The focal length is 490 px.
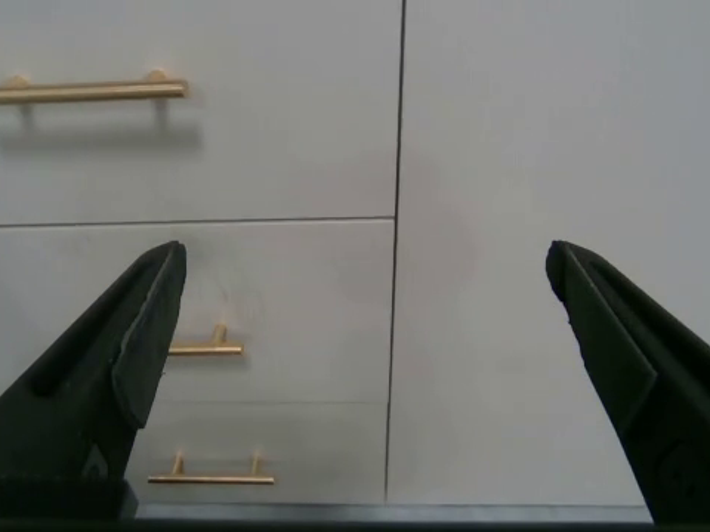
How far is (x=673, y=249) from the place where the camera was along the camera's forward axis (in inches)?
16.30

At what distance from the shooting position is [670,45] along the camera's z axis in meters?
0.308

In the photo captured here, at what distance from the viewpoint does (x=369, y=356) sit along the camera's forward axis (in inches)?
19.29

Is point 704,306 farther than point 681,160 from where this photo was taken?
Yes

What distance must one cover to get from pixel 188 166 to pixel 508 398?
415 mm

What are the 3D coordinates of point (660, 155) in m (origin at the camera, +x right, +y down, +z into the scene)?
(0.222, -0.080, 0.358)

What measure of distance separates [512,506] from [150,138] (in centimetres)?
71.4

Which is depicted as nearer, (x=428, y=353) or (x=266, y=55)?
(x=266, y=55)

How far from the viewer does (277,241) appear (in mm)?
395

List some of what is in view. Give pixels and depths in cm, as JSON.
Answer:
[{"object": "drawers", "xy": [144, 161], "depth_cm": 34.7}]

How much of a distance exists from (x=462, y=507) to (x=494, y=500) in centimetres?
5.0

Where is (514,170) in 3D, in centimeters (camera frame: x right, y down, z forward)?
(11.7, -7.1, 36.1)

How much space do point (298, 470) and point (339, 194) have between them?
1.479 ft

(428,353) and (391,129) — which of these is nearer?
(391,129)

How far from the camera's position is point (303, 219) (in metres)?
0.385

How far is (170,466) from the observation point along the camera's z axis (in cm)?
65.3

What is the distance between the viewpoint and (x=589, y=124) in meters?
0.341

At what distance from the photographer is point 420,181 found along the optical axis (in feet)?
1.194
